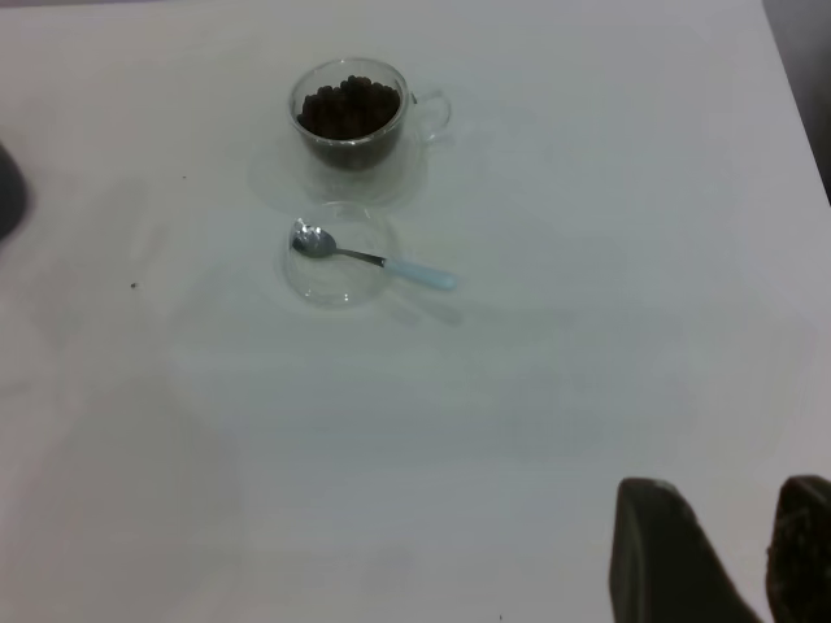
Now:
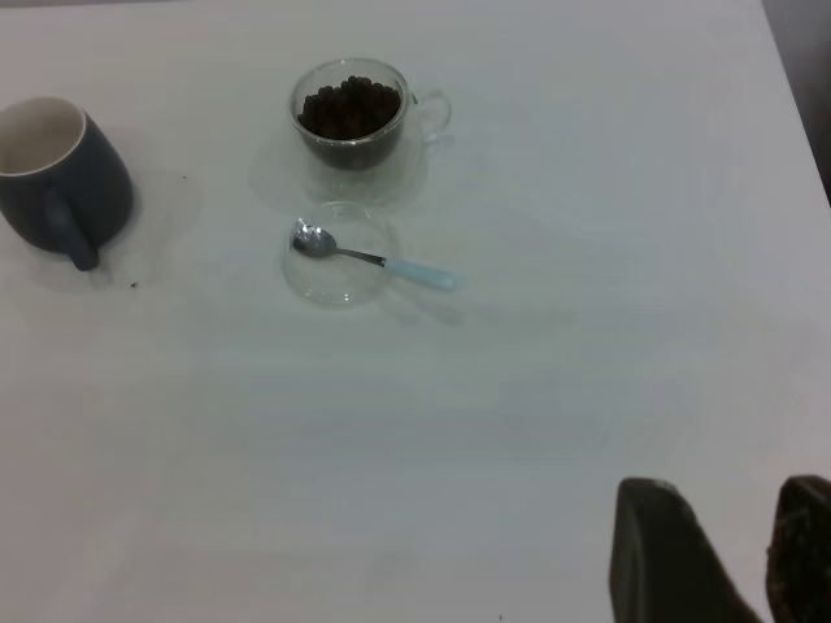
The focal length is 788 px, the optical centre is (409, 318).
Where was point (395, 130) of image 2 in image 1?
[394, 130]
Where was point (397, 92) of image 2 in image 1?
[397, 92]
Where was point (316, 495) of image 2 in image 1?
[315, 495]
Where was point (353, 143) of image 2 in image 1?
[353, 143]
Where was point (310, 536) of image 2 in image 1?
[310, 537]
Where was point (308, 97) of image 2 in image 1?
[307, 97]
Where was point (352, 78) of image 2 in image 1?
[352, 78]
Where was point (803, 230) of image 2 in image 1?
[804, 229]
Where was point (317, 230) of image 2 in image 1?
[316, 230]
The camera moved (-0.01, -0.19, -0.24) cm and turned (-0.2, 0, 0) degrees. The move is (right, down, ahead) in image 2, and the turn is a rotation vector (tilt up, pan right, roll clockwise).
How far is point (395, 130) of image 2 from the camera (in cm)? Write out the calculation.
Same point in image 1: (394, 130)
Lens distortion: small
Without the rotation = (394, 130) rotated by (0.2, 0, 0) degrees = (394, 127)
Parallax in y = 127 - 130 = -3 px, too small to triangulate
Depth ≈ 56.4 cm
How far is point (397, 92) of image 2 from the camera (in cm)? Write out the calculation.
Same point in image 1: (397, 92)
Lens distortion: small
Without the rotation = (397, 92) rotated by (0.2, 0, 0) degrees = (397, 89)
Parallax in y = 89 - 92 = -3 px, too small to triangulate
Depth ≈ 57.7 cm
